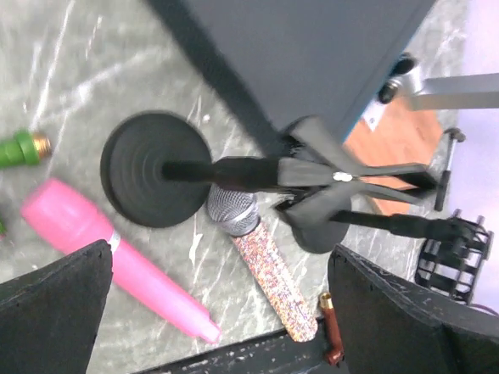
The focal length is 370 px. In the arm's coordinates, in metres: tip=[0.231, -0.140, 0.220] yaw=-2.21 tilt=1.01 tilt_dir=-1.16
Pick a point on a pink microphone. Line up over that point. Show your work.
Pink microphone: pixel (67, 220)
Going straight down, the gripper lands at: (93, 217)
Offset right in the image: about -0.019 m
Offset up in the image: about -0.002 m
Image right, in the arm's axes = (cos(yaw), sin(yaw)) = (cos(-2.21), sin(-2.21)) = (-0.597, -0.803)
Image up, in the arm's axes = (-sin(yaw), cos(yaw)) = (0.803, -0.597)
Move = offset right * image right + offset up * image up = -0.019 * (-0.597, -0.803) + (-0.002) * (0.803, -0.597) = (0.010, 0.016) m
New position = tip + move = (0.231, -0.140) + (0.010, 0.016) = (0.241, -0.124) m
Length of the move = sqrt(0.010^2 + 0.016^2) = 0.019 m
Lined up already (within 0.02 m)? 0.019 < 0.02, so yes
